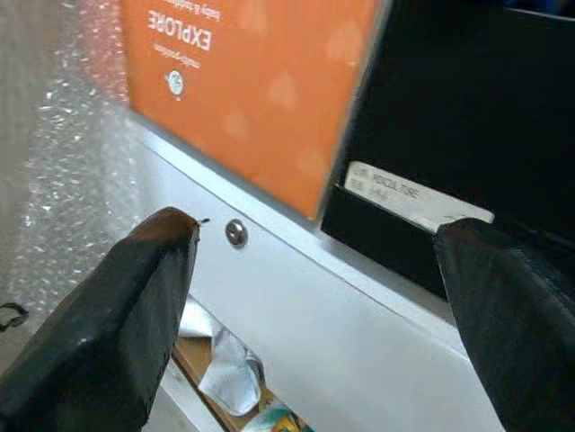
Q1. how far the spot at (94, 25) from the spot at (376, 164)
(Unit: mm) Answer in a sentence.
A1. It's about 225 mm.

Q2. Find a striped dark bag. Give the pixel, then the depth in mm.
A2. I don't see a striped dark bag.

